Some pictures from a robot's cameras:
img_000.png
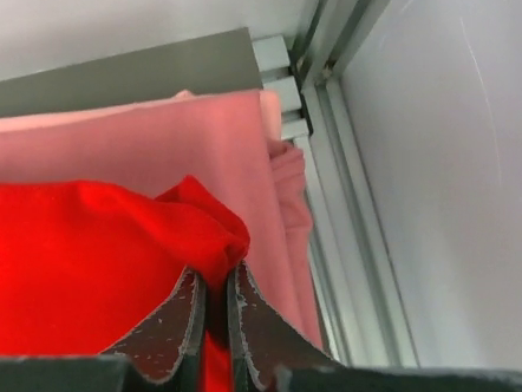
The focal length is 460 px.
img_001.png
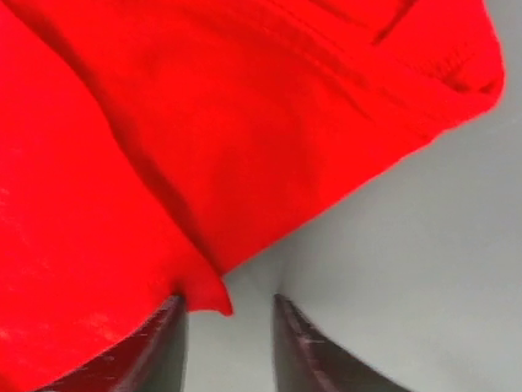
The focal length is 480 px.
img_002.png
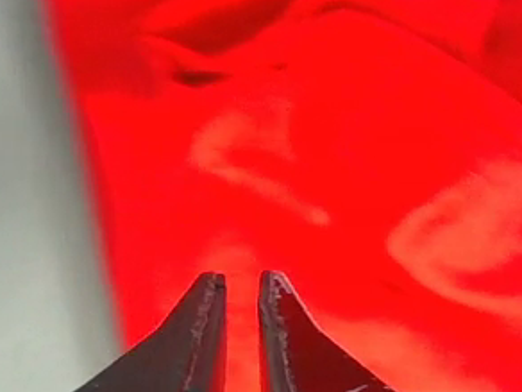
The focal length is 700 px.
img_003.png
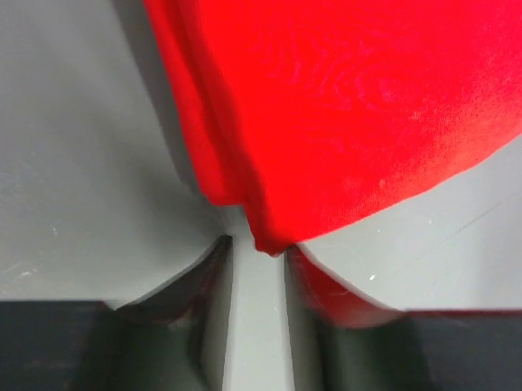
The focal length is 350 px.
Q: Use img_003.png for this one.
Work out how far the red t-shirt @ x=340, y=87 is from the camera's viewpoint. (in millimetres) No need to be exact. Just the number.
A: 121
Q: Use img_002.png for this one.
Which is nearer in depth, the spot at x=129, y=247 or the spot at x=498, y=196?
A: spot at x=129, y=247
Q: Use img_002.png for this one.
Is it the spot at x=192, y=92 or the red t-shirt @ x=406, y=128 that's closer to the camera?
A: spot at x=192, y=92
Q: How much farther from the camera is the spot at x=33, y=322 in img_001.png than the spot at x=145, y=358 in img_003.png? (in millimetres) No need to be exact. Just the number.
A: 98
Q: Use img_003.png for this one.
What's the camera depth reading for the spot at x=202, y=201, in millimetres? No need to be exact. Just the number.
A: 137
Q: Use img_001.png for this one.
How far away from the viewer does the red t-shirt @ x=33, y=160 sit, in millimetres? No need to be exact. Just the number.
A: 128
